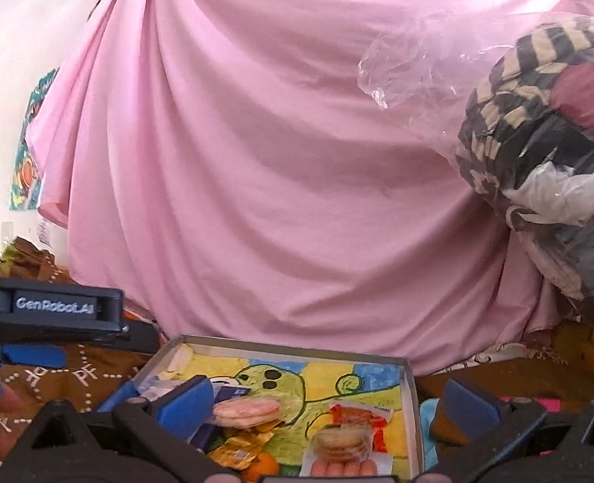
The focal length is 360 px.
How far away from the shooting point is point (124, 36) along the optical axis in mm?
592

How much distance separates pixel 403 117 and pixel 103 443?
0.506 metres

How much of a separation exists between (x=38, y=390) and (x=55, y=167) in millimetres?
466

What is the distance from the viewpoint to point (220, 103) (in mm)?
576

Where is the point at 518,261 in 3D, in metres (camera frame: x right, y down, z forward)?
(0.346, 0.022, 0.490)

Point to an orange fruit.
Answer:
[261, 467]

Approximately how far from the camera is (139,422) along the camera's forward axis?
0.237ft

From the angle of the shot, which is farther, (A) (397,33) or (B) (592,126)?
(A) (397,33)

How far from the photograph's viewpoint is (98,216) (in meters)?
0.580

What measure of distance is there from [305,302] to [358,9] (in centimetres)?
49.6

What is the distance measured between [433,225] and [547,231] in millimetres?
192

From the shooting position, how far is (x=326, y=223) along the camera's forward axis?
0.543 metres

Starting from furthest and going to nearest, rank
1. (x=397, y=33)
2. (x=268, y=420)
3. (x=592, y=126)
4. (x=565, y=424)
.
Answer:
1. (x=397, y=33)
2. (x=268, y=420)
3. (x=592, y=126)
4. (x=565, y=424)

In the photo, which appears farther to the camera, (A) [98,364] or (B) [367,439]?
(A) [98,364]

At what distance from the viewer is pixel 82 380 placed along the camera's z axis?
1.207ft

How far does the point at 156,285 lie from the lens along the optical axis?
21.54 inches

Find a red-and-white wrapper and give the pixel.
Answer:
[359,416]

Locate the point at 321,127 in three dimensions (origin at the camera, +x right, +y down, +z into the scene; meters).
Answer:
(0.035, -0.181, 0.549)

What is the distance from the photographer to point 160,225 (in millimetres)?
571
